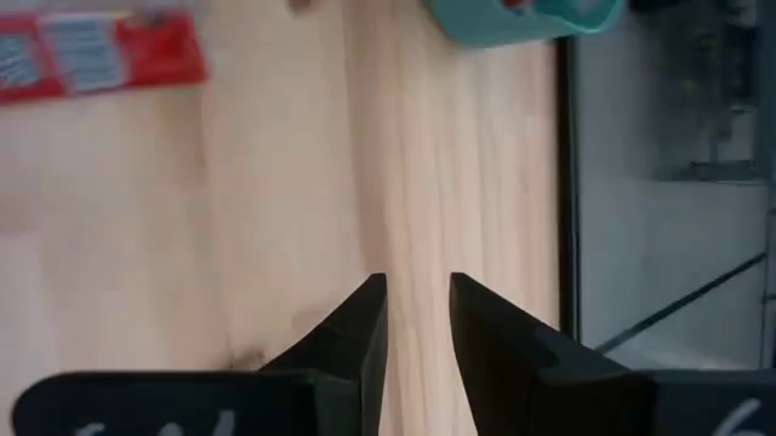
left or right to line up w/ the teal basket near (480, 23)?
I'd say right.
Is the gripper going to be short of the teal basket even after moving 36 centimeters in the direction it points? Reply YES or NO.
NO
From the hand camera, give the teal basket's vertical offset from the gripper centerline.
Go 9.5 centimeters up.
